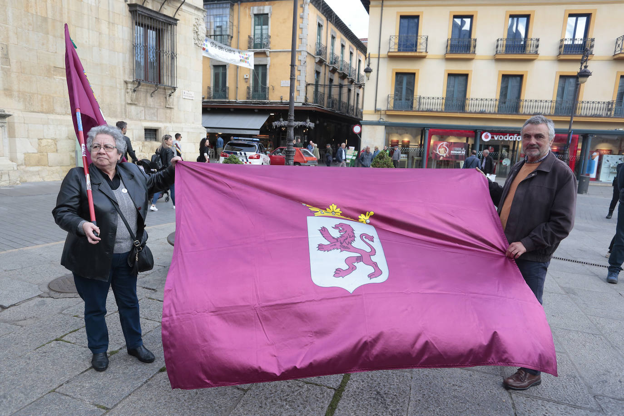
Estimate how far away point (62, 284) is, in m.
4.199
